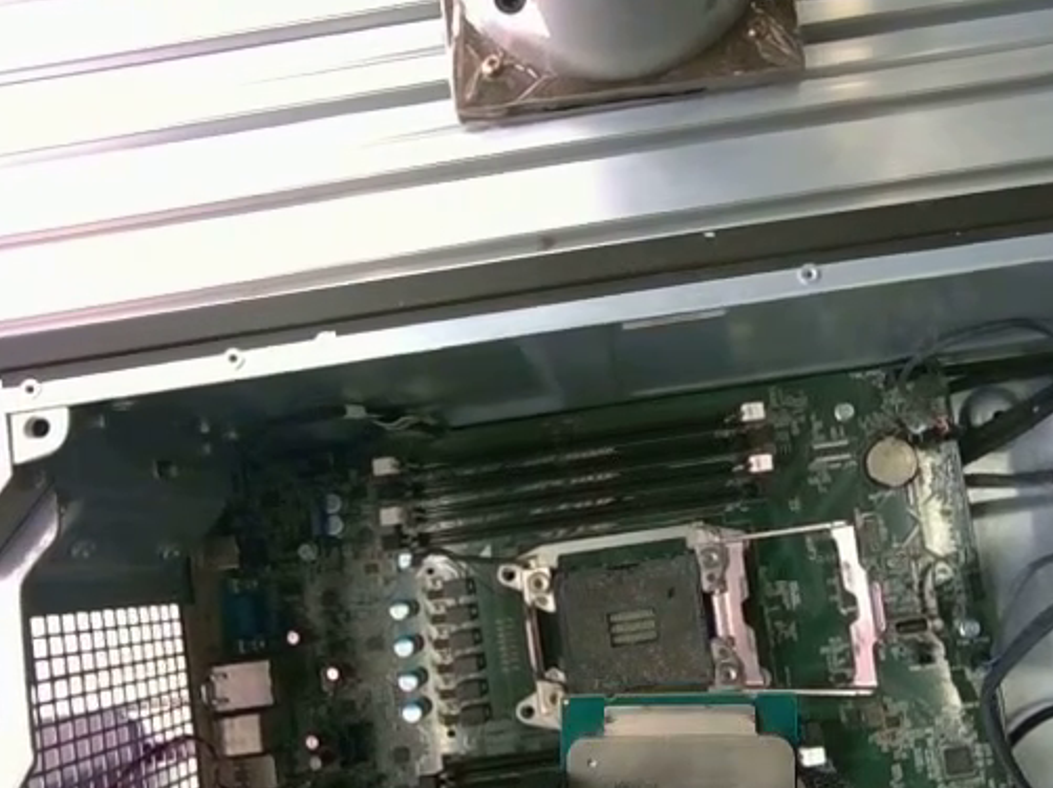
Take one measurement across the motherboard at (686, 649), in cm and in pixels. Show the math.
Physical size: about 30.2 cm
Endpoints: (215, 693), (990, 621)
Size in the image = sqrt((990 - 215)^2 + (693 - 621)^2) = 778 px
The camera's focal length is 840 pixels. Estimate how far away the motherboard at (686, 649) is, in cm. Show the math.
Distance = focal length * physical size / size in the image = 840 * 30.2 / 778 = 32.6 cm
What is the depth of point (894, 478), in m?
0.335
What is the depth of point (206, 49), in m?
0.390
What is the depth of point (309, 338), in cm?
19.7
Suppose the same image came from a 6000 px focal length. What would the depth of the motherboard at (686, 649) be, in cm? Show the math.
Distance = focal length * physical size / size in the image = 6000 * 30.2 / 778 = 232.9 cm
